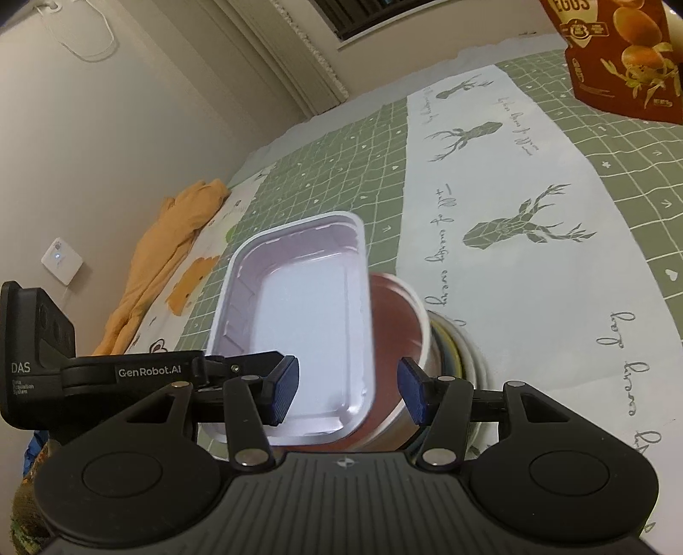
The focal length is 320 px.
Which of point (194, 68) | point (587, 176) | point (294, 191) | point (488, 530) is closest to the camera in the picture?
point (488, 530)

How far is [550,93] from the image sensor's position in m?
0.47

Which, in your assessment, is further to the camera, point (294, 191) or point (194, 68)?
point (194, 68)

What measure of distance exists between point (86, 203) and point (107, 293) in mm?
391

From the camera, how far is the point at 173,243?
1052 millimetres

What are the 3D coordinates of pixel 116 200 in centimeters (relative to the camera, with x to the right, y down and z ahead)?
(-98.2, -37.8, 106.9)

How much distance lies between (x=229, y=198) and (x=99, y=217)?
58.5 cm

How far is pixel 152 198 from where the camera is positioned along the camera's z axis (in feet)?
3.97

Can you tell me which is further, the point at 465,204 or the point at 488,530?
the point at 465,204

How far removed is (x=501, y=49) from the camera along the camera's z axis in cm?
76.6

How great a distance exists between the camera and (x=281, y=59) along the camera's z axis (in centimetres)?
176.0

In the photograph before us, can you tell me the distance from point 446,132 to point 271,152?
96.2 cm

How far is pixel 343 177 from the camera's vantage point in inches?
27.14

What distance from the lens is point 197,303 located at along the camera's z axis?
71.1cm

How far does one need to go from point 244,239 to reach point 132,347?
1.650ft

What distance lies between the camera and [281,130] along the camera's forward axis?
1930 mm

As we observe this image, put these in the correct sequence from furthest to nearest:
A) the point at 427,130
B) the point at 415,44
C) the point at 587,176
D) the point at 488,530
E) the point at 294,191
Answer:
the point at 415,44 > the point at 294,191 > the point at 427,130 > the point at 587,176 > the point at 488,530

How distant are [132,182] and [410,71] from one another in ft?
5.84

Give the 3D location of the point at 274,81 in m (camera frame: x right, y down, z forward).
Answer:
(-0.511, -1.482, 1.894)

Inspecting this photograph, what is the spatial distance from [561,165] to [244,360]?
45.7cm

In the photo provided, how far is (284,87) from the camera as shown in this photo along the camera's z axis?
1.92 meters

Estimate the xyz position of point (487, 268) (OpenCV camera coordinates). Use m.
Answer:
(0.158, -0.022, 0.330)

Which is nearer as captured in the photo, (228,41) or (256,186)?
(256,186)
